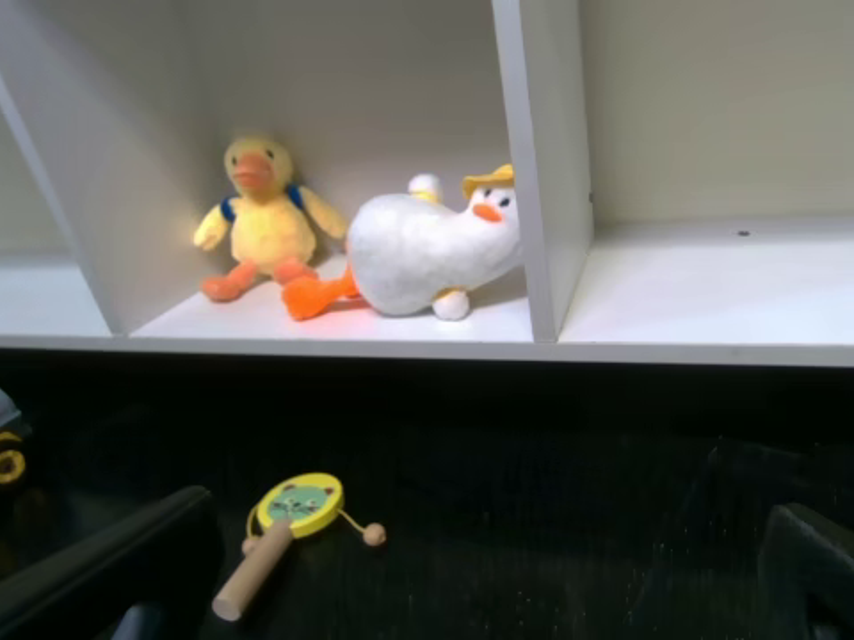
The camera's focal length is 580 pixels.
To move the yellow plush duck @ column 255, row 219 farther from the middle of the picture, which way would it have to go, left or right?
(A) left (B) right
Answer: A
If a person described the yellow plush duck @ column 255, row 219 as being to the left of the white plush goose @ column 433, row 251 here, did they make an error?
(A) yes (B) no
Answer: B
